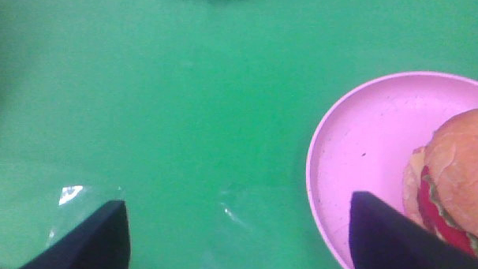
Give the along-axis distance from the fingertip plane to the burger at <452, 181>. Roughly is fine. Around 5 inches forward.
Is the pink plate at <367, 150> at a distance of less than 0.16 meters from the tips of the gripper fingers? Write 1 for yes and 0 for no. 0
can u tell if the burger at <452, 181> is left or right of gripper I'm going with right.
